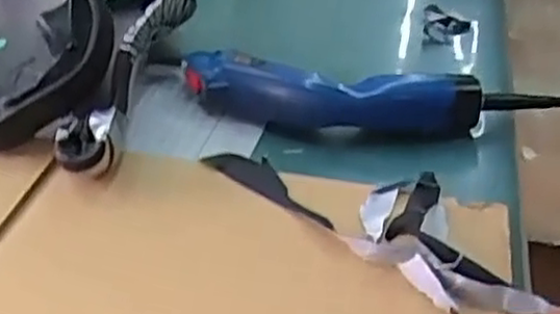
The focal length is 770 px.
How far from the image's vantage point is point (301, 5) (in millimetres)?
1145

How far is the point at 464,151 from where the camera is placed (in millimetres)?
582

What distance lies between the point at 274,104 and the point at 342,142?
59 millimetres

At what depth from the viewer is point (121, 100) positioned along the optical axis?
53.2 cm

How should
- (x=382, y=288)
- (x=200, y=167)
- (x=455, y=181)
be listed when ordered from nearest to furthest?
(x=382, y=288)
(x=200, y=167)
(x=455, y=181)

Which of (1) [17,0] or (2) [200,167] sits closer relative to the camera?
(2) [200,167]

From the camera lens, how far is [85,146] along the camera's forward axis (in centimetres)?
48.1

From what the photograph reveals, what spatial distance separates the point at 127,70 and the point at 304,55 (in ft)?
2.357

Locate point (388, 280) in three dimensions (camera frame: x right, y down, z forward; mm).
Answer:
(61, 69, 423)

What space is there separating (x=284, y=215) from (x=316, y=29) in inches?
30.28

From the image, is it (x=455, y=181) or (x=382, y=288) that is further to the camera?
(x=455, y=181)

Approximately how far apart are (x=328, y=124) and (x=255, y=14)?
2.090ft

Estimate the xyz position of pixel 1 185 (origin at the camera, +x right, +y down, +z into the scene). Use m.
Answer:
(-0.176, 0.018, 0.493)

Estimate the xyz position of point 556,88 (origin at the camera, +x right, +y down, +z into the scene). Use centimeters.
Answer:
(39.2, -9.6, 107.9)

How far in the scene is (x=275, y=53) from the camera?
4.097 feet

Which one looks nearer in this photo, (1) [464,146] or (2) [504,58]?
(1) [464,146]

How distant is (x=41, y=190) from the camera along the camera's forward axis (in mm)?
473

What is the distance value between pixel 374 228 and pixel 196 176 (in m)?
0.122

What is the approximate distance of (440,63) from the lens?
2.441ft

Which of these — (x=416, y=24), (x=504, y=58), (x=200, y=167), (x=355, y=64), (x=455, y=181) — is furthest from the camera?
(x=355, y=64)

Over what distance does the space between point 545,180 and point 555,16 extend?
375mm

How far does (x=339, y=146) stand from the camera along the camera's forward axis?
0.568 metres

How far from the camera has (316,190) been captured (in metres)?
0.503
